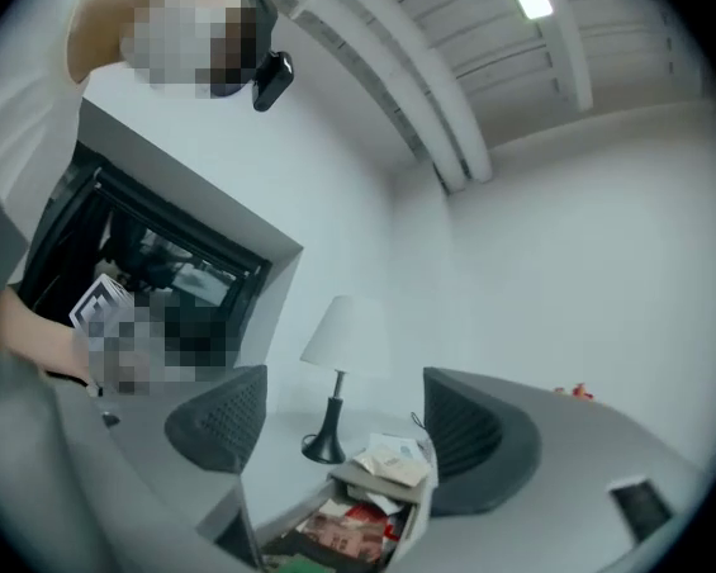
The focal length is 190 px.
Find the depth of point (511, 213). Report lengths in cm. No need to be exact.
Answer:
About 108 cm.
distance from point (518, 251) to point (237, 278)? Report lengths in cm. No need to be exact.
Answer:
About 156 cm.
What's the z-distance of point (453, 246) from the camera? Report lengths in cm. No need to be exact.
Answer:
About 121 cm.
What distance separates point (428, 132) from the camera? Report lengths in cm. No need to be exact.
Answer:
About 109 cm.
Could you estimate how far point (518, 251) is from the camera? Report lengths in cm. No need to be exact.
Answer:
About 98 cm.
Point (453, 246) and point (511, 328): distance? Report lengths in cm. No need to be exact.
Answer:
About 62 cm.
How far is point (511, 328) from me, looking through this camera? Report lengths in cm. No need to be exact.
Answer:
About 87 cm.
Give the depth of point (237, 278) relative to the camera. Report lengths in cm. No need to be exact.
Answer:
About 80 cm.
